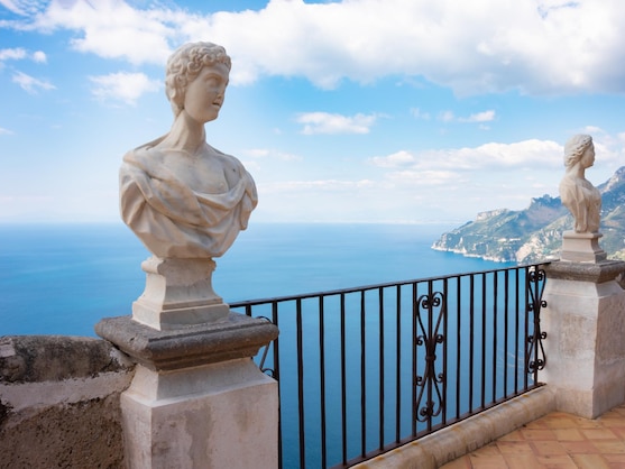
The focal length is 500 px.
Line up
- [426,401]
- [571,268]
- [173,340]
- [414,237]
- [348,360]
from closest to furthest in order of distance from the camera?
1. [173,340]
2. [426,401]
3. [571,268]
4. [348,360]
5. [414,237]

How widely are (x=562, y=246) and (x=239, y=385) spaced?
3.10 m

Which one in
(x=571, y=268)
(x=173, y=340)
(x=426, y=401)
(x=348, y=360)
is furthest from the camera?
(x=348, y=360)

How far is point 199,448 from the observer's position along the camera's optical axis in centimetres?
157

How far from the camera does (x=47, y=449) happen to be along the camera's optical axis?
151cm

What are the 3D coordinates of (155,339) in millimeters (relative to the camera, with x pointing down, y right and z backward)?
(303, -453, -1456)

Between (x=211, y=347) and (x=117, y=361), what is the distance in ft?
1.18

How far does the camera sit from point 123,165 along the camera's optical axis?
1539 millimetres

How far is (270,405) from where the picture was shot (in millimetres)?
1727

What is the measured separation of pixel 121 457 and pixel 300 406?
88cm

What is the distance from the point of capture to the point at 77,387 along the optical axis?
157cm

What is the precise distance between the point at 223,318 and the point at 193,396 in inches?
10.4

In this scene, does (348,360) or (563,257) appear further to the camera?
(348,360)

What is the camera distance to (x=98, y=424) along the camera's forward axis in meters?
1.61

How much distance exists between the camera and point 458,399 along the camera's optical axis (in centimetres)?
311

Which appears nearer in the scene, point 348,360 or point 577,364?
point 577,364

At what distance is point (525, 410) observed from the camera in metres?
3.49

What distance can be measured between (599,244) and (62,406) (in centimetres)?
394

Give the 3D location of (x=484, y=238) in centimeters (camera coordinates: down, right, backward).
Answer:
(12, 542, -1570)

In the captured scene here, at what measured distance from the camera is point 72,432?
1556mm

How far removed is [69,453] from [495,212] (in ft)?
58.9

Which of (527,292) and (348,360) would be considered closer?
(527,292)

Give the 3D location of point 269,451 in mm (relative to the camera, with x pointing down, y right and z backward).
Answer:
(752, -147, -1738)
